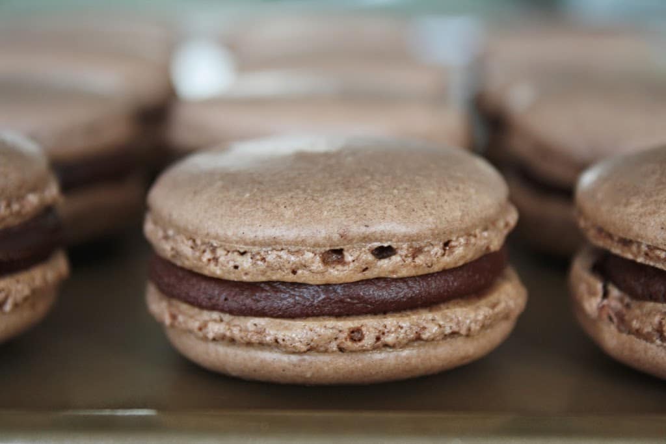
How far off is the macaron top shell located at (330, 207) from the macaron bottom shell located at (336, 349)? Roughly 17 mm.
How much does the macaron top shell located at (330, 207) measure along its longest side? Roughly 44 mm.
The chocolate macaron located at (331, 258) — real length? Roughly 43 mm.
